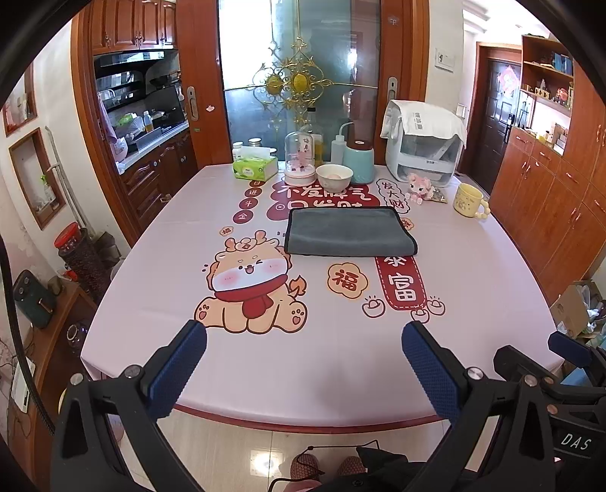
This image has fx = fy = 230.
- the green tissue box at (254, 167) to the pink toy at (419, 187) depth separation: 9.5cm
- sensor-to-teal canister at (359, 159) distance: 67.3cm
- the surface at (366, 352)/the white bowl at (334, 177) farther from lens: The white bowl at (334, 177)
- range to the grey towel at (349, 231): 53.4cm
- the white appliance at (424, 148) camera distance: 66.0cm
